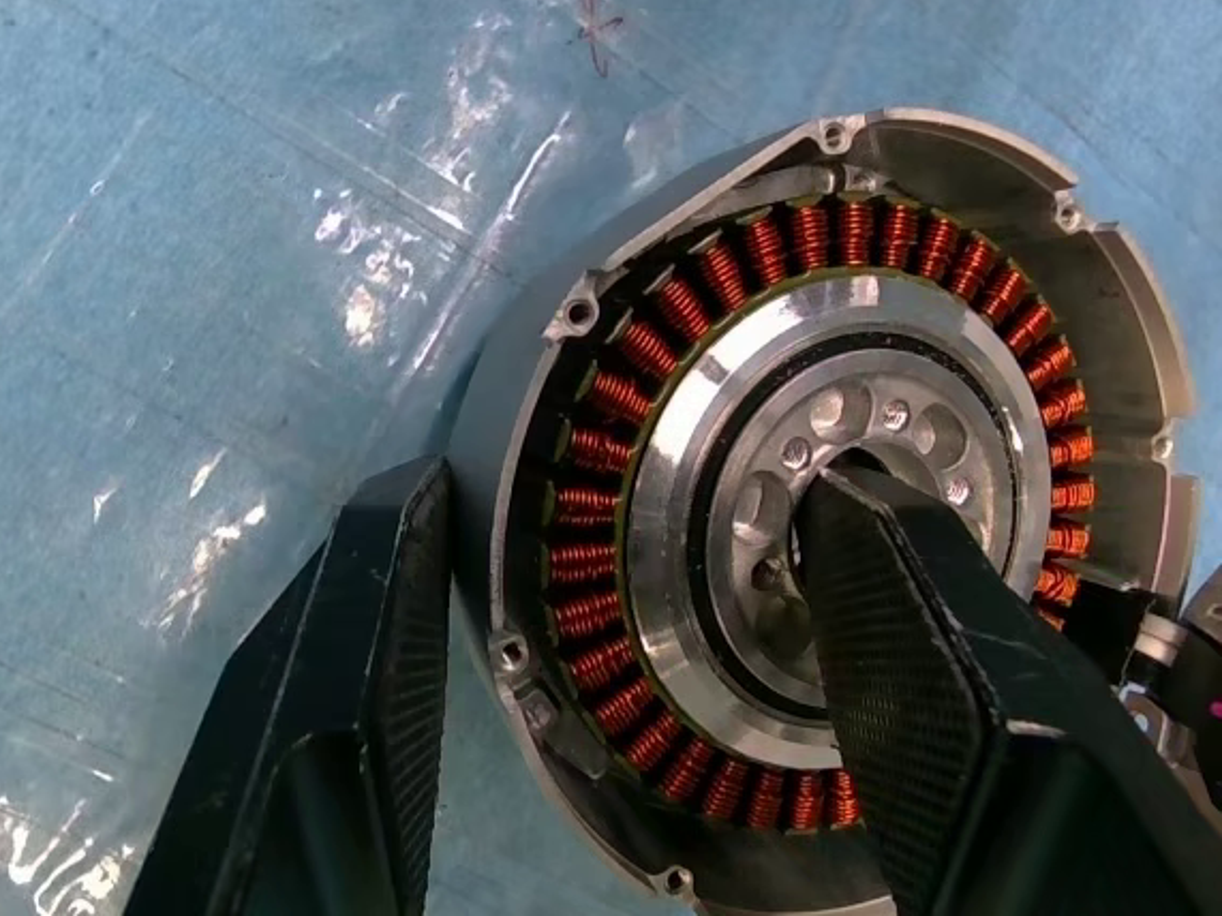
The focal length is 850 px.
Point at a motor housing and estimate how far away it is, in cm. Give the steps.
Pixel: (747, 510)
Endpoints: (542, 780), (1075, 200)
Span in the image = √((1075 − 542)² + (780 − 200)²) = 788 px
Physical span ≈ 9.8 cm
Depth = focal length × physical span / span in the image = 850 × 9.8 / 788 = 10.6 cm
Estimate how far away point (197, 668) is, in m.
0.106
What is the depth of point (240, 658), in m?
0.067
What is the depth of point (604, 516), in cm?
9.4
